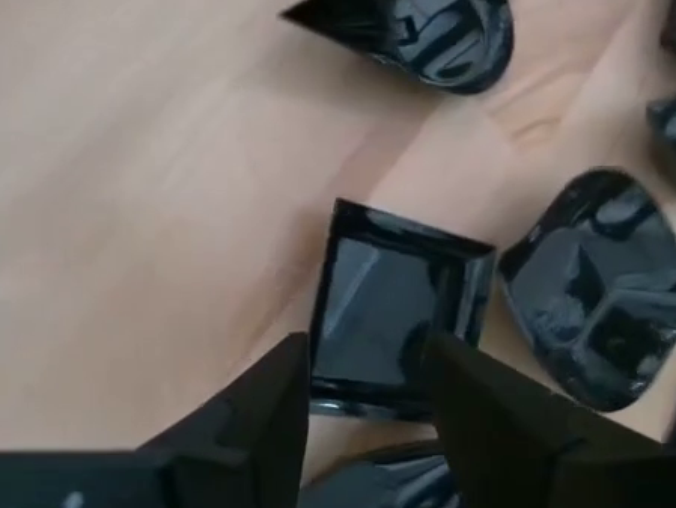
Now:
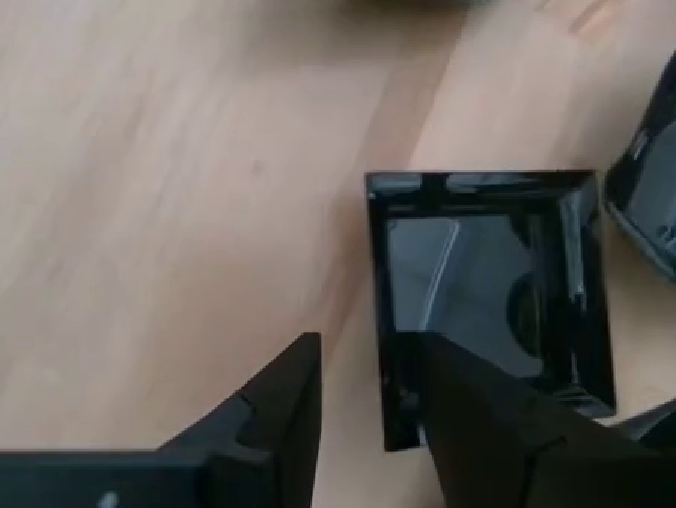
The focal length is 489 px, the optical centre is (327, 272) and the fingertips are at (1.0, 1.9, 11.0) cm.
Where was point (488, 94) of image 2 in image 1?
[440, 165]
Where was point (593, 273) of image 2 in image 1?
[475, 323]
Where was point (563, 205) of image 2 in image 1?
[468, 266]
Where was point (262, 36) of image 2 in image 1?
[283, 65]
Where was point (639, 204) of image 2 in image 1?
[519, 281]
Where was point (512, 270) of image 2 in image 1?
[420, 308]
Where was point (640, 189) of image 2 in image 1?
[523, 270]
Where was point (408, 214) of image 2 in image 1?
[358, 238]
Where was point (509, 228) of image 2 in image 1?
[426, 271]
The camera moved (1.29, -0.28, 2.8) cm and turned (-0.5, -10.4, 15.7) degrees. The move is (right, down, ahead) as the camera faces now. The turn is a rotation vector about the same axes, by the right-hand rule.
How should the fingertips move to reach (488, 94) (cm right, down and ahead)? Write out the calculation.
Same point in image 1: (440, 165)
Lens distortion: small, but the point shifts too little to triangulate reliably
Depth ≈ 13.8 cm
Right of the camera = (x − centre x) × depth / focal length = (488 − 327) × 13.8 / 489 = 4.5 cm
Down from the camera = (y − centre y) × depth / focal length = (94 − 272) × 13.8 / 489 = -5.0 cm
From the fingertips = (right, down, depth) − fingertips = (4.5, -5.0, 13.8) − (1.0, 1.9, 11.0) = (3.5, -6.9, 2.8) cm
Between the fingers? no
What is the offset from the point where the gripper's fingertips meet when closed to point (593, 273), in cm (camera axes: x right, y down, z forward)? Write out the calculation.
Same point in image 1: (475, 323)
Lens distortion: small
Corrected for the turn = (475, 323) rotated by (0.5, 10.4, -15.7) degrees = (586, 265)
Disparity in y = 265 − 273 = -8 px, too small to triangulate
Depth ≈ 12.5 cm
Right of the camera = (x − centre x) × depth / focal length = (593 − 327) × 12.5 / 489 = 6.8 cm
Down from the camera = (y − centre y) × depth / focal length = (273 − 272) × 12.5 / 489 = 0.0 cm
From the fingertips = (right, down, depth) − fingertips = (6.8, 0.0, 12.5) − (1.0, 1.9, 11.0) = (5.8, -1.9, 1.5) cm
Between the fingers? no
